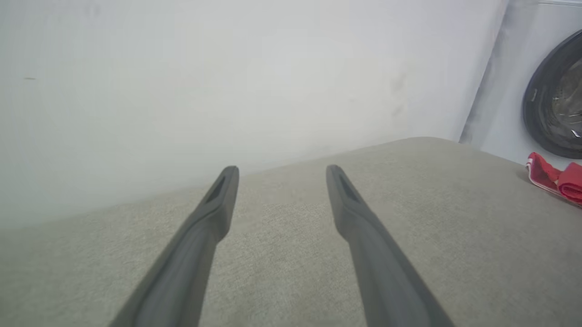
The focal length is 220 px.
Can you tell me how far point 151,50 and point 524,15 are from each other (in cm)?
107.9

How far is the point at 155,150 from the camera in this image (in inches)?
17.15

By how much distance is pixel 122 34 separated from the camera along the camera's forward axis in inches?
13.73

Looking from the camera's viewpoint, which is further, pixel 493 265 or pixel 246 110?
pixel 246 110

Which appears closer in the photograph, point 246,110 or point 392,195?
point 392,195

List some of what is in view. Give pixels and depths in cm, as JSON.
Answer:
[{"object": "plain white wall", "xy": [227, 91], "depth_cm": 46.0}, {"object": "big soft grey cushion", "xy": [454, 217], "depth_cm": 26.8}]

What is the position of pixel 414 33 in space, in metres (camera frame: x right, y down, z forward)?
(0.366, -0.360, 0.648)

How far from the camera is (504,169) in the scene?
0.396 meters

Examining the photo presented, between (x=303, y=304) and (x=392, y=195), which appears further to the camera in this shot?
(x=392, y=195)

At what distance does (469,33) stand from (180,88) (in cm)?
94.3

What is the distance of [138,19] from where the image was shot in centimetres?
35.2

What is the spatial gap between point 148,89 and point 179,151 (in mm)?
131

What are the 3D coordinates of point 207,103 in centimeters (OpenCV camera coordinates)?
(-16.7, -10.5, 45.1)

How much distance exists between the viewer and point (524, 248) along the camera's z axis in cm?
22.6

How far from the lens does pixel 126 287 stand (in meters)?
0.183

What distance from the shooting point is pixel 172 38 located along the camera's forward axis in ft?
1.259

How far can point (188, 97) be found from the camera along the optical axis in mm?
429

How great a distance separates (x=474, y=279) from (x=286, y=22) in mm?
511
